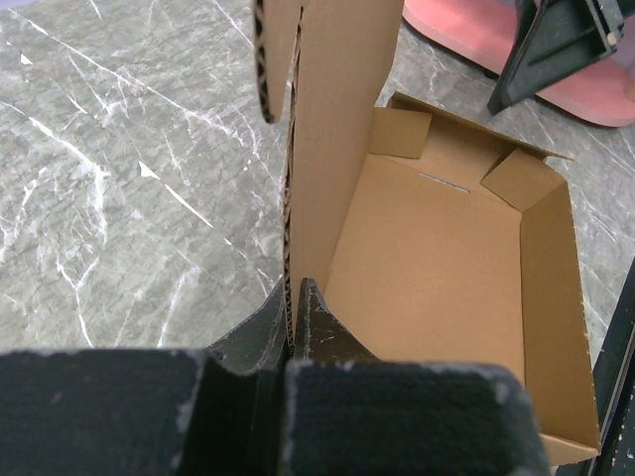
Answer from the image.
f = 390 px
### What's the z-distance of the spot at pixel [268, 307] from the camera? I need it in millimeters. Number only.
110

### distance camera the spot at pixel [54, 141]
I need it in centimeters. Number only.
35.5

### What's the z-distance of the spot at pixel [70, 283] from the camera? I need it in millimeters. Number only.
291

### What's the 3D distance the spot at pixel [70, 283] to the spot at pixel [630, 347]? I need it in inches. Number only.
19.3

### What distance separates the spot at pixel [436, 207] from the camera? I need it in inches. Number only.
15.8

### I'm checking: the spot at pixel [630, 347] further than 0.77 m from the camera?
no

